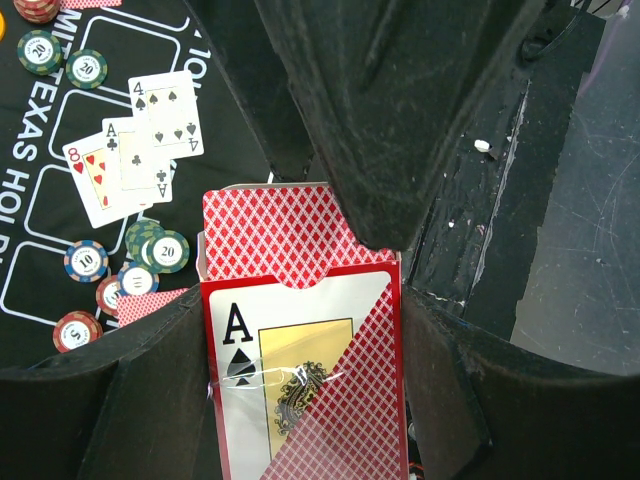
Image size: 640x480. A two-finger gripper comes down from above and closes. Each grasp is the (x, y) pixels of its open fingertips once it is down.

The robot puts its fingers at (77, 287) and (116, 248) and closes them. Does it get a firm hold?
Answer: Yes

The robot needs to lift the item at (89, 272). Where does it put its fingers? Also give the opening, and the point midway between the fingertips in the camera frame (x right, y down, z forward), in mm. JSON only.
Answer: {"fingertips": [[90, 230], [90, 291]], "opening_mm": 60, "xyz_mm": [-216, 17, 378]}

